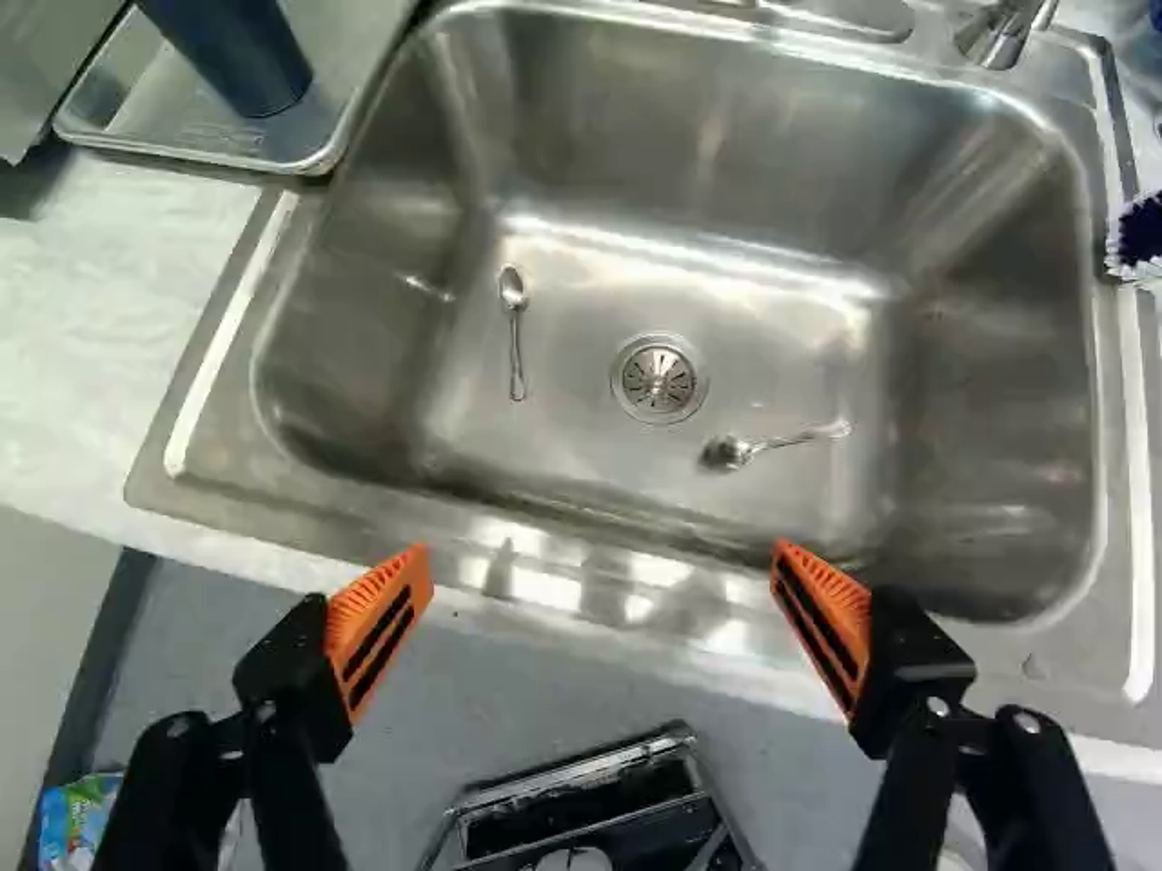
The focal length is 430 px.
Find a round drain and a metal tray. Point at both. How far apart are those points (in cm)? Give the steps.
Round drain: pixel (659, 381), depth ≈ 50.2 cm
Metal tray: pixel (138, 100), depth ≈ 32.9 cm
Gap across the image ≈ 48.4 cm
Depth gap = 50.2 − 32.9 = 17.3 cm
Total distance = √(gap across the image² + depth gap²) = √(48.4² + 17.3²) = 51.4 cm
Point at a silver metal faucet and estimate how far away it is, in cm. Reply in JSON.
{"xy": [994, 37], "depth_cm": 31.8}
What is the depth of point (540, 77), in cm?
39.8
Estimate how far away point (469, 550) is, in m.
0.252
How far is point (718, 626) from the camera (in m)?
0.239
